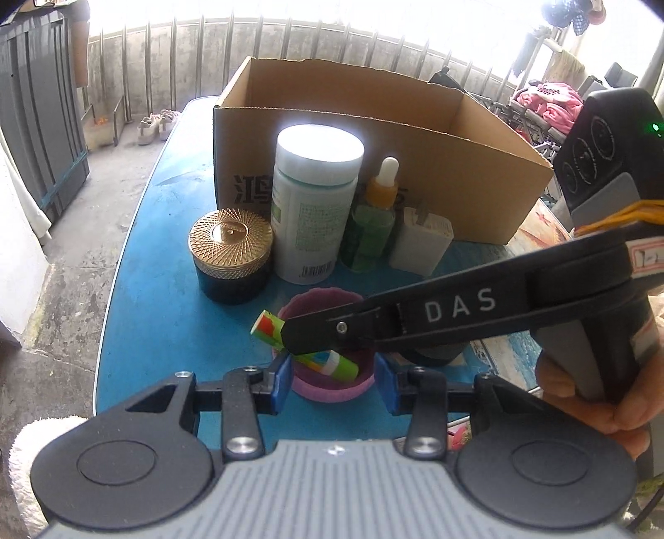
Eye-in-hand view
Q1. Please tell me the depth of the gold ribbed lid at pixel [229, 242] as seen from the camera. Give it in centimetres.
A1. About 17.9 cm

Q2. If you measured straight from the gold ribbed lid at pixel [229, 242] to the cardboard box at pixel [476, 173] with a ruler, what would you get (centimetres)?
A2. About 19.2 cm

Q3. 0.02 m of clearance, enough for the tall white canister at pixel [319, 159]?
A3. No

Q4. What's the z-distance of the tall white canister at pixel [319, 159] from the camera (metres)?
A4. About 0.148 m

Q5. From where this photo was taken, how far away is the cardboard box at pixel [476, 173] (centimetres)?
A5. About 21.9 cm

